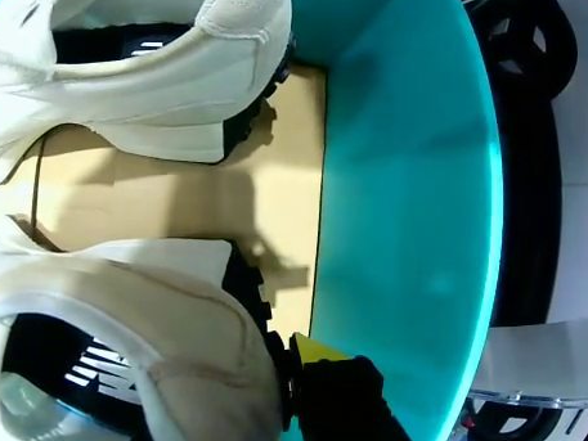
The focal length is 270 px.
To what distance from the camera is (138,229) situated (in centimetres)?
15.5

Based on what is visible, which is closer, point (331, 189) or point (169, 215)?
point (169, 215)

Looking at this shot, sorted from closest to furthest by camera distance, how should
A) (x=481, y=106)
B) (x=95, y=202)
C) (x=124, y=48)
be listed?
(x=481, y=106)
(x=124, y=48)
(x=95, y=202)

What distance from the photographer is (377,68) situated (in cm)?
13.6

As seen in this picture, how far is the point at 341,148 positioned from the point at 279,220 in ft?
0.211

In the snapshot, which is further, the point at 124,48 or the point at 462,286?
the point at 124,48

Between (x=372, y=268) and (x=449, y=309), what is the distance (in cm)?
5.3

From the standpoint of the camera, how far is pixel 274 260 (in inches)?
7.33

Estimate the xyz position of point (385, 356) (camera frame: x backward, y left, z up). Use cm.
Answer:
(-11.3, -4.4, -6.4)

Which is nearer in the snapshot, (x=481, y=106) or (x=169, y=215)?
(x=481, y=106)

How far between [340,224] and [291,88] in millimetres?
109

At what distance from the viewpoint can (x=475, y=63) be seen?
7.5cm

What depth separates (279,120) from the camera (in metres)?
0.187

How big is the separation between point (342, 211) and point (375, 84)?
0.266 feet

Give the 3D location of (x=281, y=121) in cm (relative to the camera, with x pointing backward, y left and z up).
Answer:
(-18.8, 0.9, 7.2)

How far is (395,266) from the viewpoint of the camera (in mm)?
117

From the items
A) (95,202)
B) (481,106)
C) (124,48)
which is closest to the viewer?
(481,106)

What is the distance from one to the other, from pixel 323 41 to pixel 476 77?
4.91 inches

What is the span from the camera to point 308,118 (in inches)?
7.66

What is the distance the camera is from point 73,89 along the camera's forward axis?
67 mm

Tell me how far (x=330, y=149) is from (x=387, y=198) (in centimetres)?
7.7

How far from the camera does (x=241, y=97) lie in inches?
4.44

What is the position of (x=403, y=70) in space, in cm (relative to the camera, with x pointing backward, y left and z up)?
(-11.5, -5.6, 7.7)
